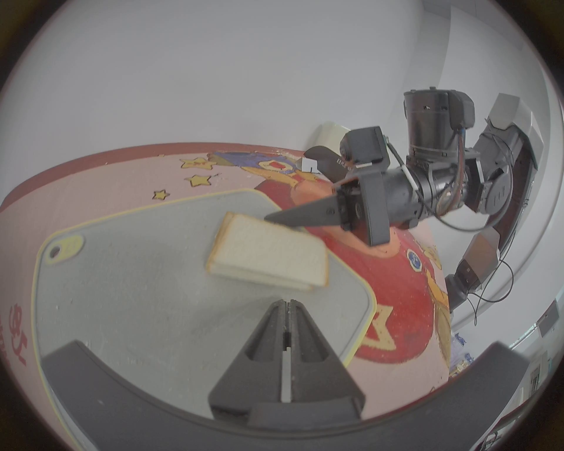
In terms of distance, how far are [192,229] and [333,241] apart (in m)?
0.152

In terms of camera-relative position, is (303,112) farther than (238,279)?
Yes

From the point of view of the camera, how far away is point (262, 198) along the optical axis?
20.0cm

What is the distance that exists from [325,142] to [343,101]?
0.301 metres

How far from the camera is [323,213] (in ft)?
0.429

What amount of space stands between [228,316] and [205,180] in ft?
0.600

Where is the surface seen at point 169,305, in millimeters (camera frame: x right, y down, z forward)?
(-67, 48, 72)

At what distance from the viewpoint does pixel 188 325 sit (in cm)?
6.8

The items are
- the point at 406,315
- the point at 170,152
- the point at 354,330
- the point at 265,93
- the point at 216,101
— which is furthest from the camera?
the point at 265,93

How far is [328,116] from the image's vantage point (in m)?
0.584

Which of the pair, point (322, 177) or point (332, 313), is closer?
point (332, 313)

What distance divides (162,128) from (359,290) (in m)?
0.460

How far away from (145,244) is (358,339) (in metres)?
0.176

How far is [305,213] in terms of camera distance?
0.439 ft

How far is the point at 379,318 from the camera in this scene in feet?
0.354

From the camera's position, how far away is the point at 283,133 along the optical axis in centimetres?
50.2

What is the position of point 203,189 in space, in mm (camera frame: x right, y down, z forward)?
(-99, -45, 181)

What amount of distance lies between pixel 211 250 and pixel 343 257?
132mm

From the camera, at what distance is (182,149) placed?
27.4cm

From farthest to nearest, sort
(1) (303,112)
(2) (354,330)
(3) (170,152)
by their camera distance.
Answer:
(1) (303,112) → (3) (170,152) → (2) (354,330)

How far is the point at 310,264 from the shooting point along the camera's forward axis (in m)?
0.105

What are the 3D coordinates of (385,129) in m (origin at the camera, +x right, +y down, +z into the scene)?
(0.893, -0.823, 1.013)
